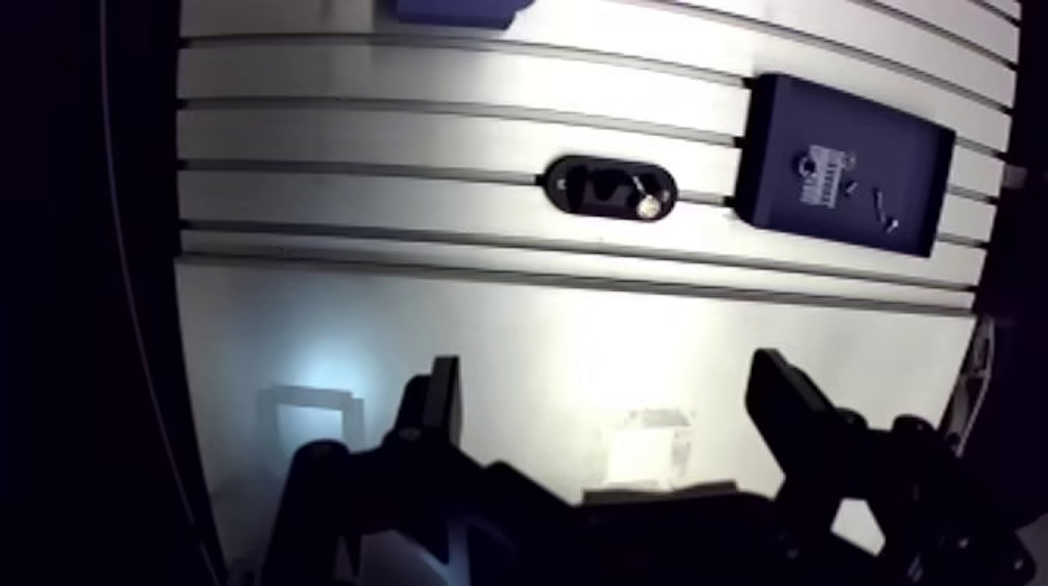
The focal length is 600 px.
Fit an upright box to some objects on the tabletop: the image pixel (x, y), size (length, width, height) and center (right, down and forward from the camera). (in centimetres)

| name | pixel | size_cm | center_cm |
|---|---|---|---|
| black oval plastic part | [590, 186] | [10.6, 4.3, 2.5] | [6.7, -7.8, 44.5] |
| dark blue tray | [819, 161] | [22.9, 13.0, 3.3] | [28.9, -10.6, 45.3] |

